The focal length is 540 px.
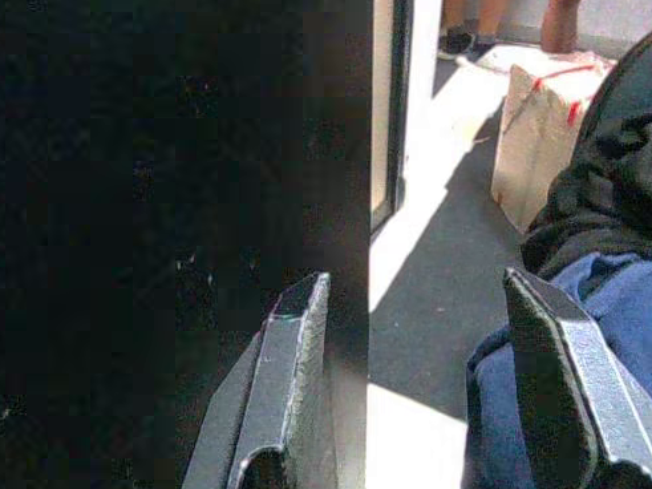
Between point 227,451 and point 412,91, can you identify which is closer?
point 227,451

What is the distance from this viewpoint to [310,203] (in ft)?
1.208

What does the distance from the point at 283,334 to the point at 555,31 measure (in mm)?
1372

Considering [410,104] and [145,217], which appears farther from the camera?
[410,104]

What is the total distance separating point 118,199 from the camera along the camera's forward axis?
0.207m

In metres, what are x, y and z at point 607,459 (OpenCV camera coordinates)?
(0.034, 0.026, 0.064)

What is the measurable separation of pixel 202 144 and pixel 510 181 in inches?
39.35

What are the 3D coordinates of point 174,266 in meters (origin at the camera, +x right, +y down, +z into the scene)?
(-0.068, 0.010, 0.249)

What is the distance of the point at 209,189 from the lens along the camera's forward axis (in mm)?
259

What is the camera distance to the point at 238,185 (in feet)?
0.922

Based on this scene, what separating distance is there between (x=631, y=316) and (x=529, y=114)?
940 millimetres

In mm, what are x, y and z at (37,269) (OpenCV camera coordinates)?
(-94, 8, 181)

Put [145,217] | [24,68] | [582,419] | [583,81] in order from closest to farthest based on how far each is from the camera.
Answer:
[582,419], [24,68], [145,217], [583,81]

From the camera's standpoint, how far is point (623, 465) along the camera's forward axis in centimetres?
6.4

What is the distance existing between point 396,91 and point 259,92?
80.5 cm

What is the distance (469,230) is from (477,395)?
3.074 feet

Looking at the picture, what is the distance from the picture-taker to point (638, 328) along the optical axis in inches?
6.65

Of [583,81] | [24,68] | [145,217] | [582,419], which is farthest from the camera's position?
[583,81]

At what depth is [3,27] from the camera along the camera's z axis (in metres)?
0.150

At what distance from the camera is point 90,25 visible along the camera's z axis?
0.573ft

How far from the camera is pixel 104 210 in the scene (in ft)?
0.661

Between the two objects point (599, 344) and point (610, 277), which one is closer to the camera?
point (599, 344)
